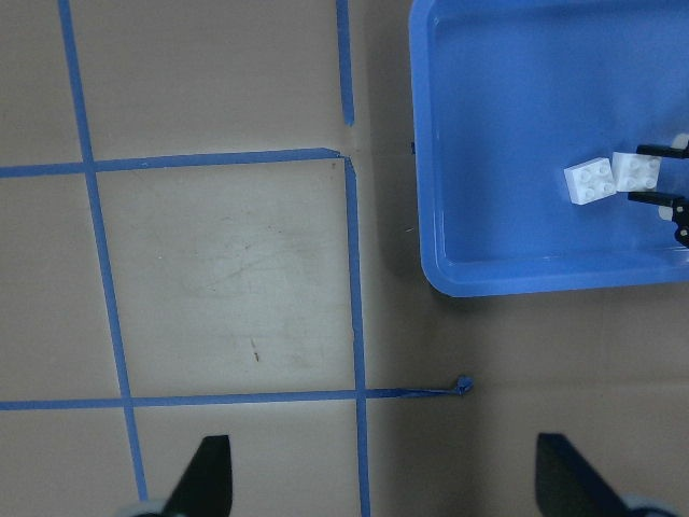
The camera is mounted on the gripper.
[INFO] Euclidean distance to the block at 589,178 from fingertips: 35.6 cm
